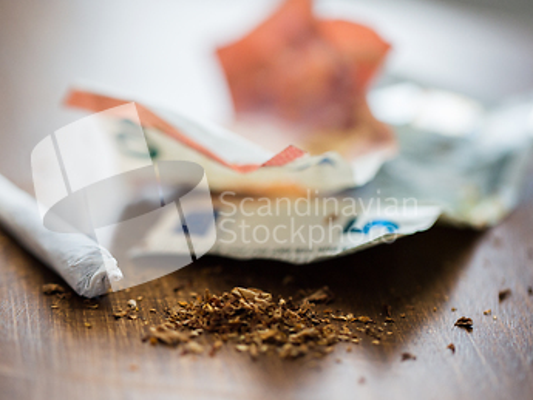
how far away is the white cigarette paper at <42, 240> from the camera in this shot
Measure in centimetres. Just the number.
20.3
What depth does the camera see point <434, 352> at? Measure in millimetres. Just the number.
184
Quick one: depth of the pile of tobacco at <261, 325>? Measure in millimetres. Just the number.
189
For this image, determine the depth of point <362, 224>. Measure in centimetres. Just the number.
21.2
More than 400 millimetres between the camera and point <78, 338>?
no
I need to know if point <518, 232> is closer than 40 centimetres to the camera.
yes
